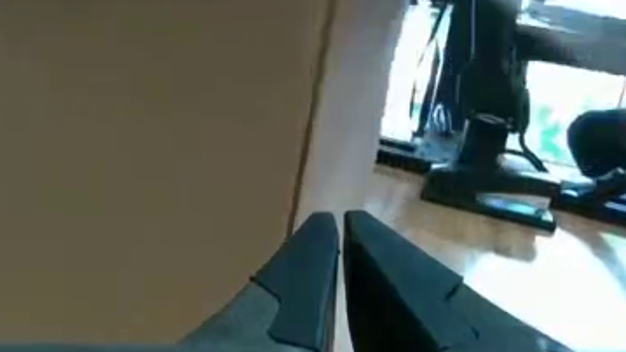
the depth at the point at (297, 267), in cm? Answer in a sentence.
From where the picture was taken, the point at (297, 267) is about 8.1cm away.
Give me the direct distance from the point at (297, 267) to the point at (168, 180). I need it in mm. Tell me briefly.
Straight-line distance, the point at (297, 267) to the point at (168, 180): 130mm.
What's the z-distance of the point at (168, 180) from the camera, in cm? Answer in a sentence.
The range from the camera to the point at (168, 180) is 20.0cm.
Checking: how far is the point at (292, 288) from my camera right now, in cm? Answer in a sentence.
The point at (292, 288) has a depth from the camera of 7.5cm.
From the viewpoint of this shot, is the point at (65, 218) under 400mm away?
yep
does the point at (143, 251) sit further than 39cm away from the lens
nope
